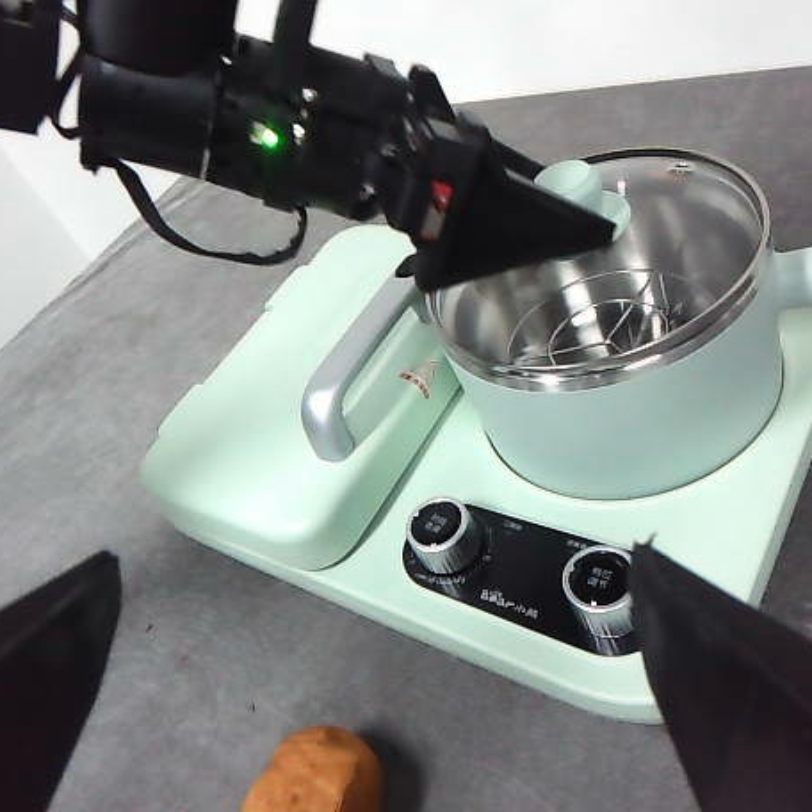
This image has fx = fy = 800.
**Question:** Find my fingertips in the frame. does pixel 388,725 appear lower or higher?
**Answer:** Lower

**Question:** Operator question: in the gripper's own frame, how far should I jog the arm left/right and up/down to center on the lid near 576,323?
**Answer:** Right 103 millimeters, then down 48 millimeters

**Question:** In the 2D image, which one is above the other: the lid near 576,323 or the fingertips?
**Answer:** The lid near 576,323

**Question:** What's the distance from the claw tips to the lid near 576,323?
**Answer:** Around 309 millimeters

